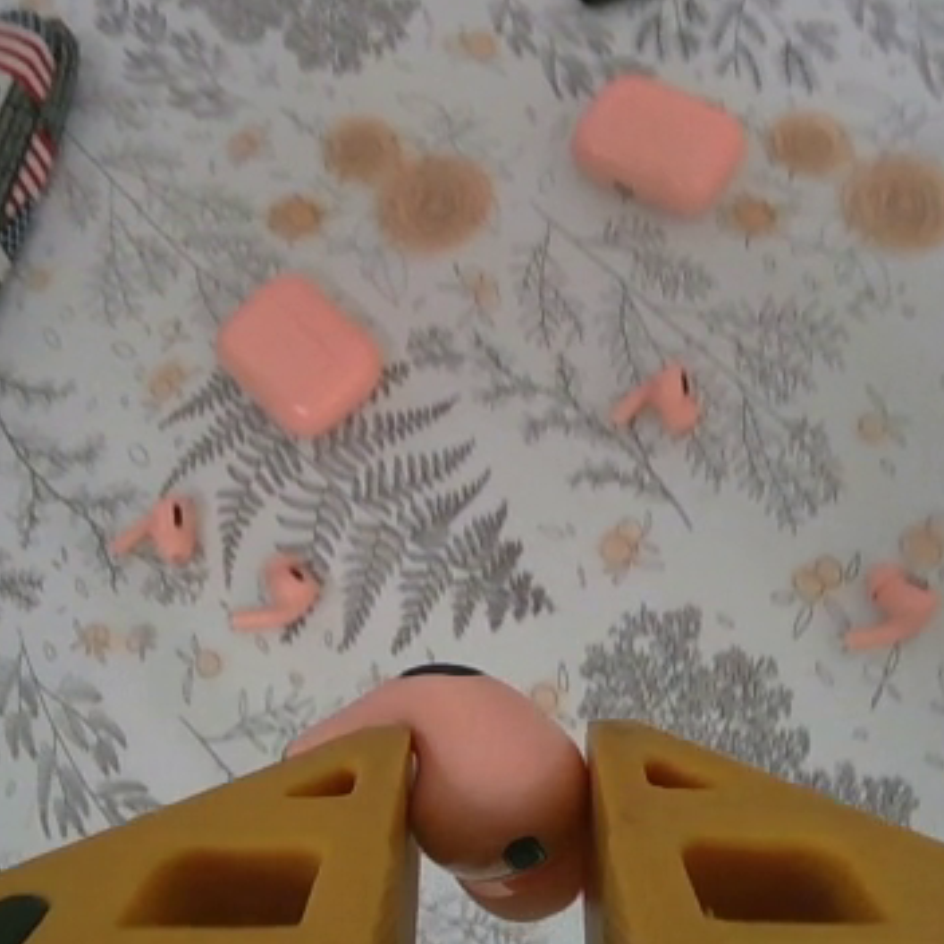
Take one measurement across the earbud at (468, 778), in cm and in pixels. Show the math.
Physical span: about 1.4 cm
Endpoints: (419, 840), (531, 700)
Span in pixels = sqrt((531 - 419)^2 + (840 - 700)^2) = 179 px
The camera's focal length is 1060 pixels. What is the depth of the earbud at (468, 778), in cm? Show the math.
Distance = focal length * physical span / span in pixels = 1060 * 1.4 / 179 = 8.3 cm
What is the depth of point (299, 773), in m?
0.081
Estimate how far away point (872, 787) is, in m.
0.307
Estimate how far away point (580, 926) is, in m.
0.304
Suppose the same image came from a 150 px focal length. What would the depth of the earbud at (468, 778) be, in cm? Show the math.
Distance = focal length * physical span / span in pixels = 150 * 1.4 / 179 = 1.2 cm
